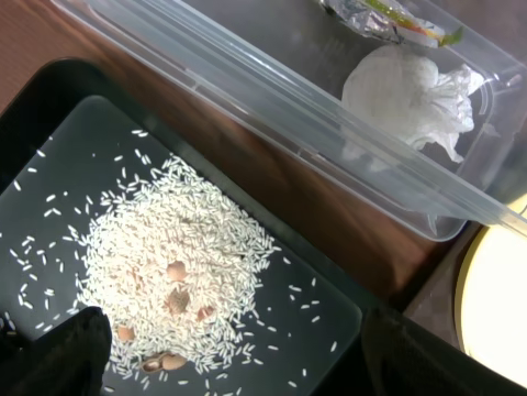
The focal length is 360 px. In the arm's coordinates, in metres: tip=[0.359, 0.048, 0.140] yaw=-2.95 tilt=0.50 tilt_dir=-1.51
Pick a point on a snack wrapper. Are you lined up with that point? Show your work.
Snack wrapper: pixel (393, 17)
Where the gripper would land: (216, 258)
Error right in the picture ≈ 0.107 m
Error up in the picture ≈ 0.151 m
Picture right, in the arm's axes = (cos(yaw), sin(yaw)) = (cos(-2.95), sin(-2.95)) = (-0.982, -0.190)
Picture up, in the arm's axes = (-sin(yaw), cos(yaw)) = (0.190, -0.982)
Move = error right × picture right + error up × picture up = 0.107 × (-0.982, -0.190) + 0.151 × (0.190, -0.982) = (-0.076, -0.169) m
Goal = tip + move = (0.359, 0.048) + (-0.076, -0.169) = (0.283, -0.121) m
Length of the move = √((-0.076)² + (-0.169)²) = 0.185 m
Lined up (within 0.02 m)? 0.185 ≥ 0.02, so no
